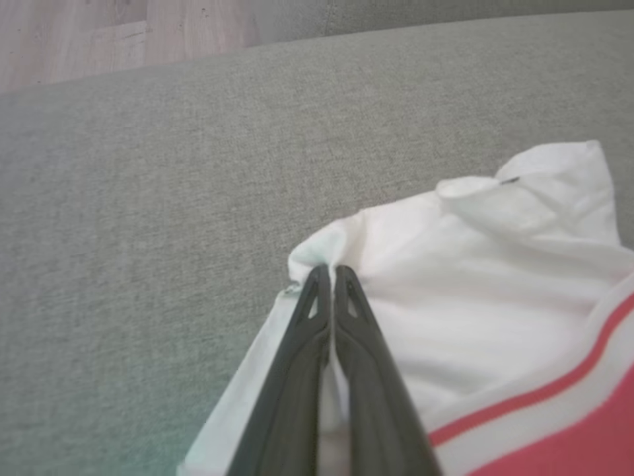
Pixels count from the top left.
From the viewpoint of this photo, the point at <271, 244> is 11.3 cm away.
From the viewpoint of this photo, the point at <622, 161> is 12.5 cm away.
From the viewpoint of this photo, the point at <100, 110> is 15.6 cm away.
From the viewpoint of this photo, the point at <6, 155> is 14.3 cm away.
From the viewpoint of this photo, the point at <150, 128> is 14.7 cm away.
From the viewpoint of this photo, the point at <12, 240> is 12.0 cm away.
